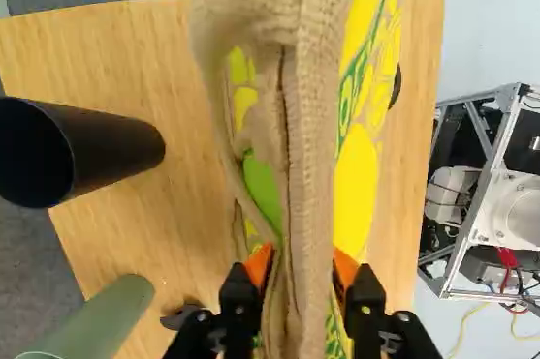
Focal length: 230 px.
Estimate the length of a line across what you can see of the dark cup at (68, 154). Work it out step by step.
Physical size ≈ 8.5 cm
Opposite edges: (62, 200), (76, 107)
Size in the image = √((76 - 62)² + (200 - 107)²) = 94 px
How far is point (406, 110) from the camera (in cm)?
34.3
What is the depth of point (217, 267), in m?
0.41
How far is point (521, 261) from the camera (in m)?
0.71
